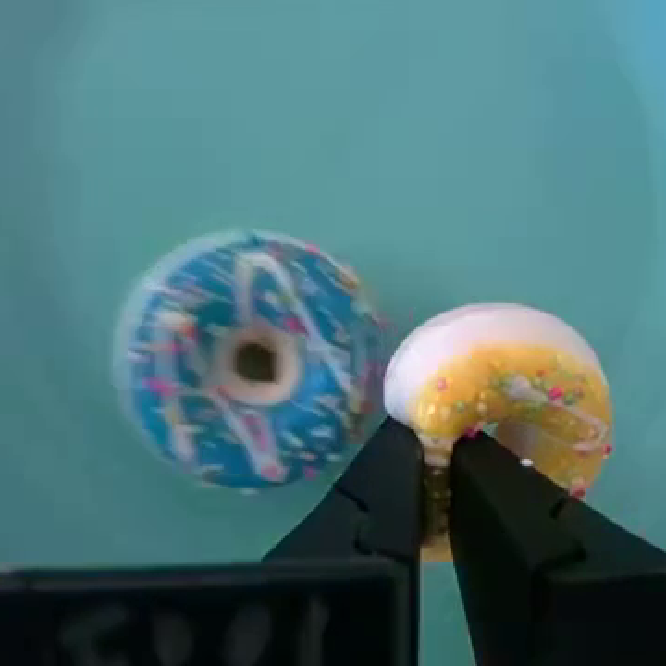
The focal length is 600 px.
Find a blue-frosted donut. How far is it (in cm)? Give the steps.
Position in the image: (250, 341)
Edge pixels: (248, 232), (248, 487)
Size in the image = 487 - 232 = 255 px
Real size ≈ 4.7 cm
Distance from the camera = focal length · real size / size in the image = 600 · 4.7 / 255 = 11.1 cm
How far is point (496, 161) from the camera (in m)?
0.13
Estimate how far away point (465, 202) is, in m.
0.13
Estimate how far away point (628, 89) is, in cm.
13.9
